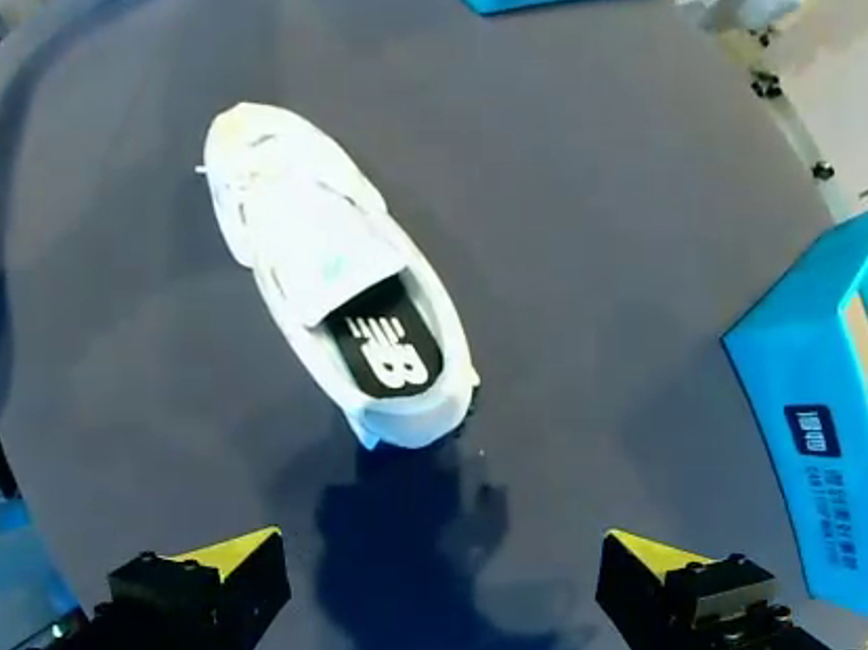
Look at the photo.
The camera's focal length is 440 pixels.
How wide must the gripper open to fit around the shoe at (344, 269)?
8.8 centimetres

